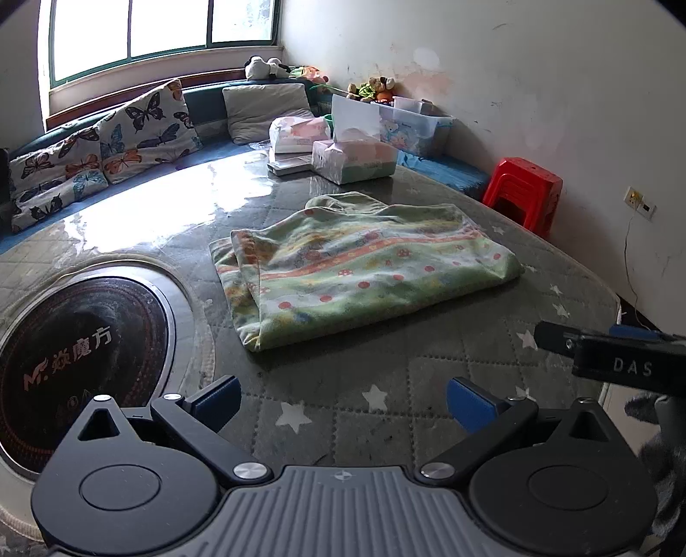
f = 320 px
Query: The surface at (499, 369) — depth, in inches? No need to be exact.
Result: Roughly 9 inches from the viewpoint.
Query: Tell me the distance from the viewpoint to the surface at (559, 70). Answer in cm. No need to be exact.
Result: Its depth is about 106 centimetres.
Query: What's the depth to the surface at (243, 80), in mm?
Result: 1863 millimetres from the camera.
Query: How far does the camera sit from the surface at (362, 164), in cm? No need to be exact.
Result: Maybe 49 centimetres.
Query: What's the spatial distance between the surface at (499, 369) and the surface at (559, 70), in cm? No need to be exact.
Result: Roughly 169 centimetres in a straight line.
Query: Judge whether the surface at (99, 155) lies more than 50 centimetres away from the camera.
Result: yep
